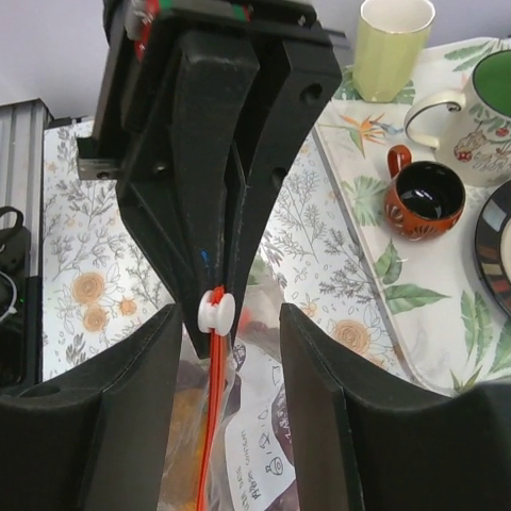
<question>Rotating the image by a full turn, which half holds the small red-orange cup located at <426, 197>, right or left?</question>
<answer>Right.</answer>
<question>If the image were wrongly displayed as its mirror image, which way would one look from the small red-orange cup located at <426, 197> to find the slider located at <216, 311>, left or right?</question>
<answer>Right.</answer>
